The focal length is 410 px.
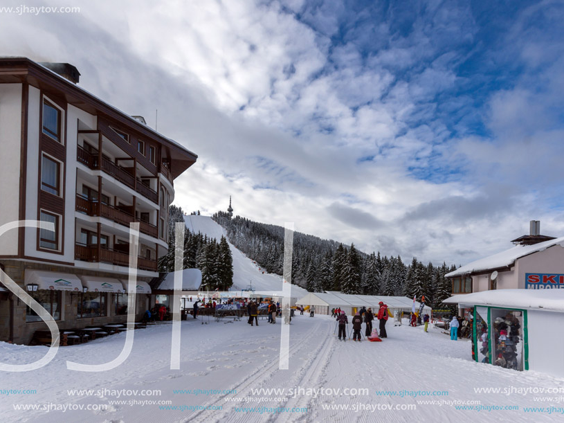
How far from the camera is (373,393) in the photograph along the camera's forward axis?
8.74 m

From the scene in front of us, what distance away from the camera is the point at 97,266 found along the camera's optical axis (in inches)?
889

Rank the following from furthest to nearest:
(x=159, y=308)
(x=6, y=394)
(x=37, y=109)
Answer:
(x=159, y=308), (x=37, y=109), (x=6, y=394)

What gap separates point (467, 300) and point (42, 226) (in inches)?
730

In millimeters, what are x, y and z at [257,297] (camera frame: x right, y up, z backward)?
(-3707, -13254, -63257)

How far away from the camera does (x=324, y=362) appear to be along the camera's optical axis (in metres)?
13.0

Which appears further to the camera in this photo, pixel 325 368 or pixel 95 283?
pixel 95 283

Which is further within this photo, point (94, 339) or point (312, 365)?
point (94, 339)

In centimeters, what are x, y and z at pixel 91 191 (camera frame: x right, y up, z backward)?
(-1108, 117, -2422)

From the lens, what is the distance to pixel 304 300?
6260 cm

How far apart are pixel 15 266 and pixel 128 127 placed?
12438 millimetres

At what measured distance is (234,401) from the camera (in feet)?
25.5

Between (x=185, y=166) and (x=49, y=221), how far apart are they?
19.5 m

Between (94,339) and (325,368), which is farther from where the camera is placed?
(94,339)

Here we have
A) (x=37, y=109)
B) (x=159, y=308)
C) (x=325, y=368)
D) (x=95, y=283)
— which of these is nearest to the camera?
(x=325, y=368)

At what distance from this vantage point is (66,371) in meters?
11.6

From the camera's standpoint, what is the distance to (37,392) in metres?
9.06

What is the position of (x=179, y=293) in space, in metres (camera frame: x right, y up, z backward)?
(-7.85, -6.28, -31.71)

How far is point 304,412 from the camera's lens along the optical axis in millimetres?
7135

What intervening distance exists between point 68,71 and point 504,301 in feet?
83.3

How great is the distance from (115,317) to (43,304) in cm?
749

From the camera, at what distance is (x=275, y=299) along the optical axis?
6707 cm

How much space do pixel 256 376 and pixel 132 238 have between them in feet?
65.2
